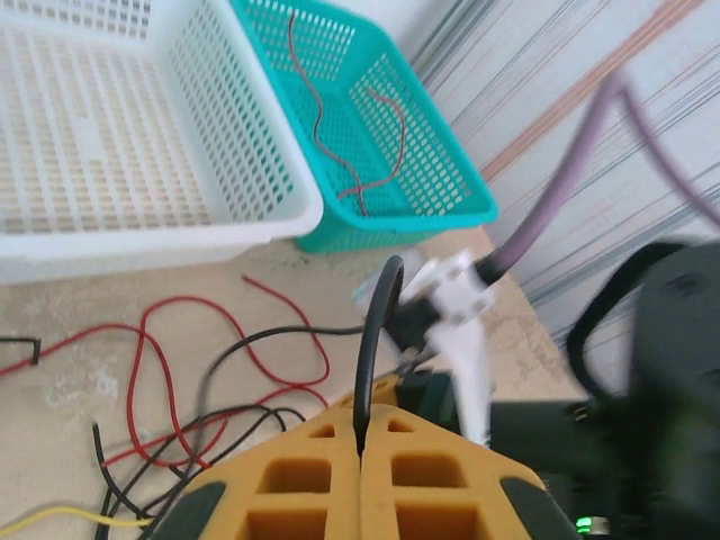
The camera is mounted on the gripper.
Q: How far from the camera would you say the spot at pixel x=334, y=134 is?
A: The spot at pixel x=334, y=134 sits about 60.5 cm away.
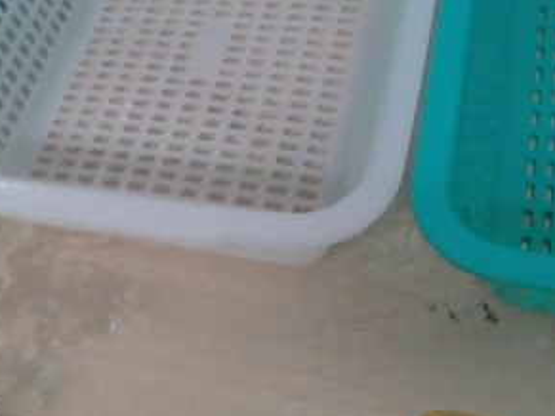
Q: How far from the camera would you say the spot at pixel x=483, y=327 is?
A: The spot at pixel x=483, y=327 sits about 36.2 cm away.
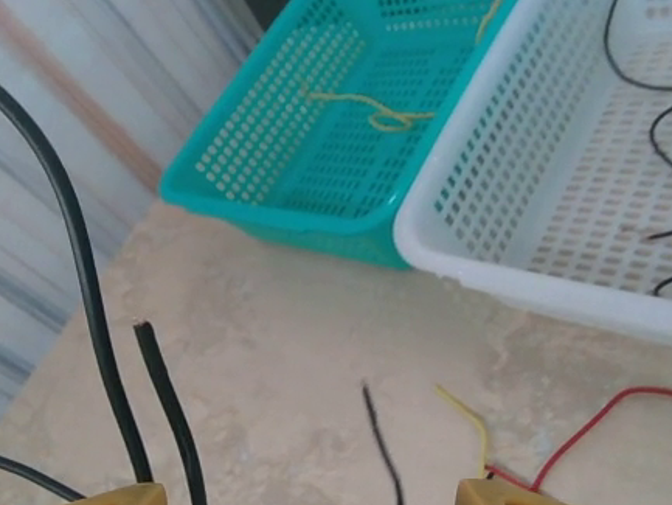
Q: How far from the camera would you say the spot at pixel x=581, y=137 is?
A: The spot at pixel x=581, y=137 sits about 48.9 cm away.
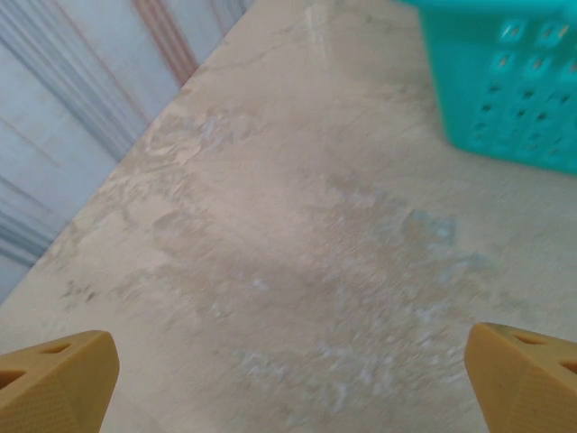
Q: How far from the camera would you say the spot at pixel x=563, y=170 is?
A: The spot at pixel x=563, y=170 sits about 16.5 cm away.
